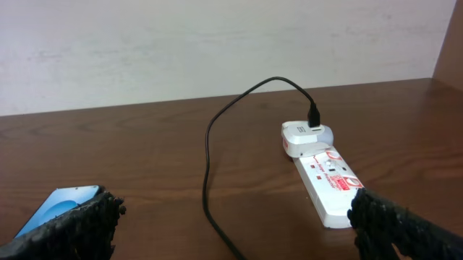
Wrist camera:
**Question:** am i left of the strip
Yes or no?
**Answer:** Yes

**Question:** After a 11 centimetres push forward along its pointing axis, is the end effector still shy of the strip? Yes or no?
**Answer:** Yes

